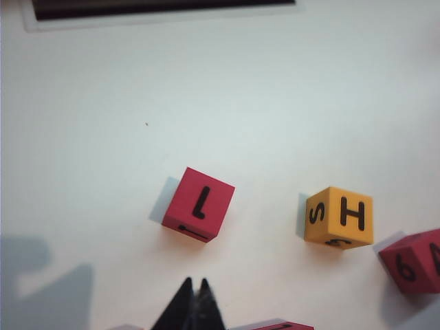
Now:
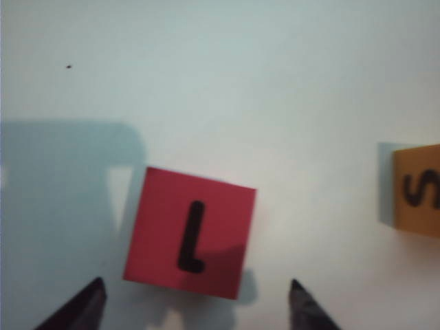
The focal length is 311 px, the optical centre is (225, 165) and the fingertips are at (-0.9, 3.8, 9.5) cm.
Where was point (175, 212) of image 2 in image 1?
[196, 189]
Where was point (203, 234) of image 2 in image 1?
[207, 202]
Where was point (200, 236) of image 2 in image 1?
[205, 203]
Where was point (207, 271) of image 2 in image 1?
[205, 219]
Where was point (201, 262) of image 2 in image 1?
[203, 214]
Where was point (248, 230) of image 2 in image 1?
[228, 205]
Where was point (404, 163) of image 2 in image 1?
[310, 203]
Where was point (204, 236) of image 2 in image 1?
[207, 203]
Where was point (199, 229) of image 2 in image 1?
[205, 199]
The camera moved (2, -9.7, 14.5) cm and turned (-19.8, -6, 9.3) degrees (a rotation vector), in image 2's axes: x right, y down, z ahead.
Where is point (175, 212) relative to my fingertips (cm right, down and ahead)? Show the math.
In image 1: (196, 189)
Lens distortion: small
With the camera's turn undone = (196, 189) rotated by (19.8, 6, -9.3) degrees = (224, 82)
Disparity in y = 82 − 212 = -130 px
Pixels from centre = 82 − 165 = -83 px
Depth = (focal length × move down − pixels from centre × move ahead) / disparity = (311 × (-9.7) − (-83) × 14.5) / (-130) = (-3016.7 − (-1203.5)) / (-130) = -1813.2 / (-130) = 13.9 cm
Right of the camera = (x − centre x) × depth / focal length = (175 − 225) × 13.9 / 311 = -2.2 cm
Down from the camera = (y − centre y) × depth / focal length = (212 − 165) × 13.9 / 311 = 2.1 cm
From the fingertips = (right, down, depth) − fingertips = (-2.2, 2.1, 13.9) − (-0.9, 3.8, 9.5) = (-1.3, -1.7, 4.4) cm
Between the fingers? no
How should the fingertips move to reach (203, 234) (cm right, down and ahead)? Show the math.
In image 1: (207, 202)
Lens distortion: small
With the camera's turn undone = (207, 202) rotated by (19.8, 6, -9.3) degrees = (237, 93)
Disparity in y = 93 − 234 = -141 px
Pixels from centre = 93 − 165 = -72 px
Depth = (focal length × move down − pixels from centre × move ahead) / disparity = (311 × (-9.7) − (-72) × 14.5) / (-141) = (-3016.7 − (-1044)) / (-141) = -1972.7 / (-141) = 14.0 cm
Right of the camera = (x − centre x) × depth / focal length = (203 − 225) × 14.0 / 311 = -1.0 cm
Down from the camera = (y − centre y) × depth / focal length = (234 − 165) × 14.0 / 311 = 3.1 cm
From the fingertips = (right, down, depth) − fingertips = (-1.0, 3.1, 14.0) − (-0.9, 3.8, 9.5) = (-0.1, -0.7, 4.5) cm
Between the fingers? no
